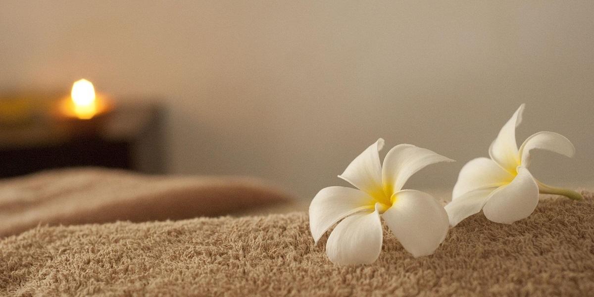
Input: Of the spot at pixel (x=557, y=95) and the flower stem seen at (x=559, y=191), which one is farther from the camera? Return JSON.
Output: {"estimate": "spot at pixel (x=557, y=95)"}
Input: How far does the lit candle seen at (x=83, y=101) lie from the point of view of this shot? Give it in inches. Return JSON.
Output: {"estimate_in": 52.5}
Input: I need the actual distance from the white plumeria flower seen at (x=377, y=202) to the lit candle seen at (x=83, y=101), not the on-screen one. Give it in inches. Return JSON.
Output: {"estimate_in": 39.6}
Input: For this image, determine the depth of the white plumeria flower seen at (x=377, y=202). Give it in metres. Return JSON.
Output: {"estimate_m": 0.399}
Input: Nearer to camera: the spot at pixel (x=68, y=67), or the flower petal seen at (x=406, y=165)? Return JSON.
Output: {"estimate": "flower petal seen at (x=406, y=165)"}
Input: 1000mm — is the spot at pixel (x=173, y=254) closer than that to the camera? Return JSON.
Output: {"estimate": true}
